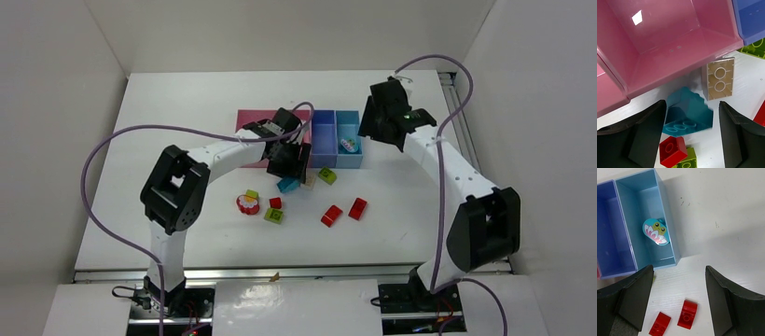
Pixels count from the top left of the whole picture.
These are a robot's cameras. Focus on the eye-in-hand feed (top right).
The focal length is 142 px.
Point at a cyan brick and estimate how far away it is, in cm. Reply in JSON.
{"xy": [687, 115], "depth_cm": 12.7}
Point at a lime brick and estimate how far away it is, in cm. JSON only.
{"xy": [759, 45], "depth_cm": 14.7}
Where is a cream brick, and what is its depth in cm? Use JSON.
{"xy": [719, 78], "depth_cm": 15.4}
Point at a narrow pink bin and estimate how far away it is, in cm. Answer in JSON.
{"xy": [653, 72], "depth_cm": 8.9}
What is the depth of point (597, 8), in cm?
8.8
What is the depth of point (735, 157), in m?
0.081
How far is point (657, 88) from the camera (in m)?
0.163
